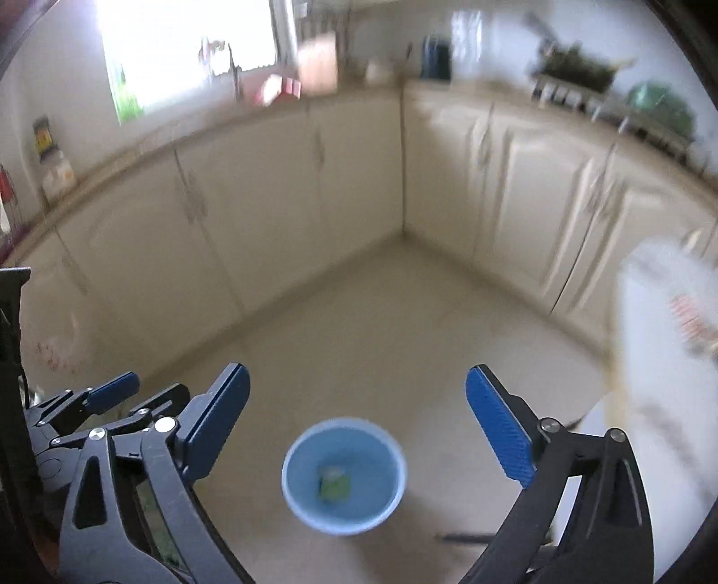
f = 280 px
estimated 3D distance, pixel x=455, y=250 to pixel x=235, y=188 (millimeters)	891
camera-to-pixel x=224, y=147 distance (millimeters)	653
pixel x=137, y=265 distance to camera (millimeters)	633
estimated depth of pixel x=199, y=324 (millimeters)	877
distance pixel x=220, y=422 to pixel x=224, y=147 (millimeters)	800
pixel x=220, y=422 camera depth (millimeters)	83
